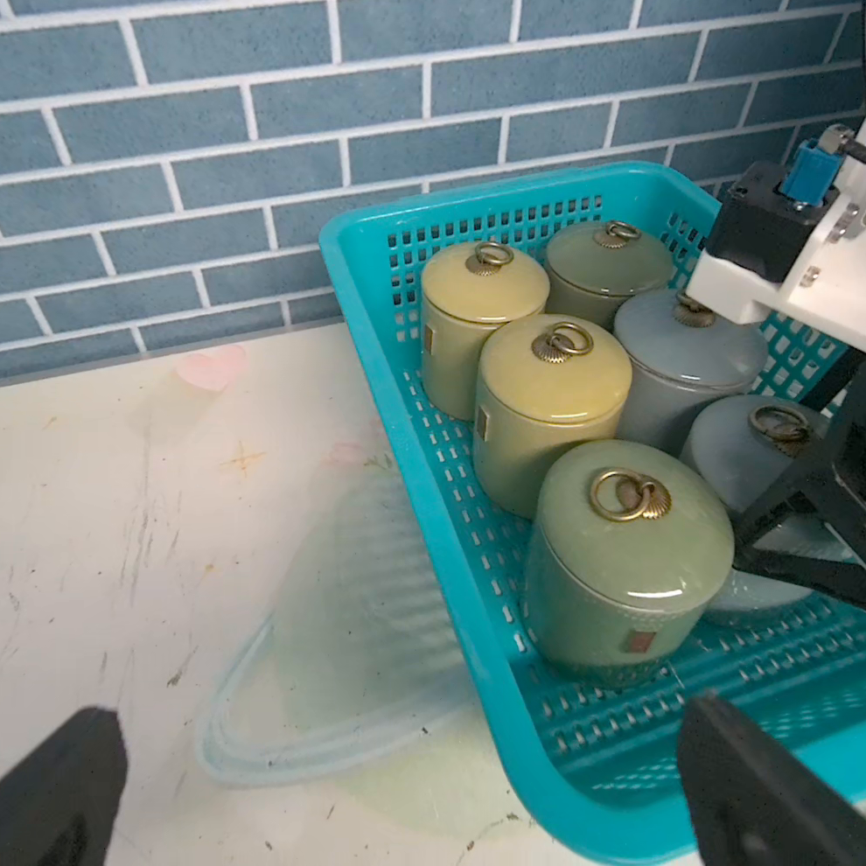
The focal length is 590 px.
Q1. Give me the fingertip distance to the tea canister @ 728,457. Measure in inches. No need to be exact.
A1. Distance is 9 inches.

Q2. Is the basket @ 488,197 positioned to the left or right of the gripper in this frame?
A2. The answer is right.

Q3. In gripper-forward terms, how far away is the basket @ 488,197 from the tips (inches)? No need to be exact.
A3. 14 inches forward.

